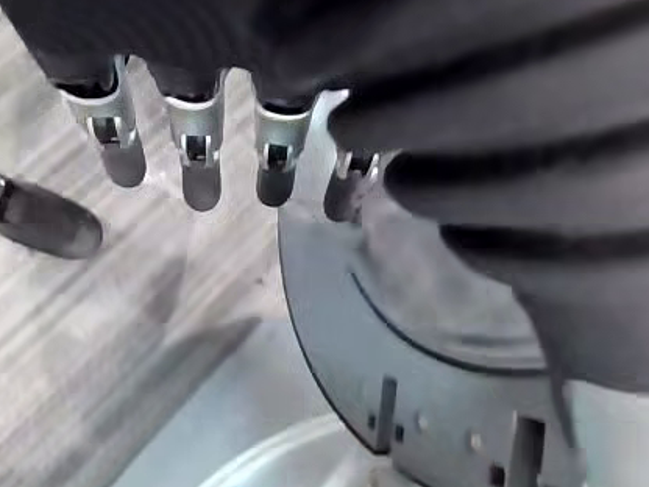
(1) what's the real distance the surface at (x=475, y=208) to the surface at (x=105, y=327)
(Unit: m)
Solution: approx. 0.596m
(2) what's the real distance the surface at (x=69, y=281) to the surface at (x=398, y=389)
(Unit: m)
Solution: approx. 0.477m
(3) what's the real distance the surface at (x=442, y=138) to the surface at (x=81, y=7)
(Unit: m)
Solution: approx. 0.062m
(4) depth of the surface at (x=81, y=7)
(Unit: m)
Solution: approx. 0.078m
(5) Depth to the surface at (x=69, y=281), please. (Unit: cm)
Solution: approx. 56.0cm
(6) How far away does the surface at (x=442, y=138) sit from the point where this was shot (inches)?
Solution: approx. 2.6in
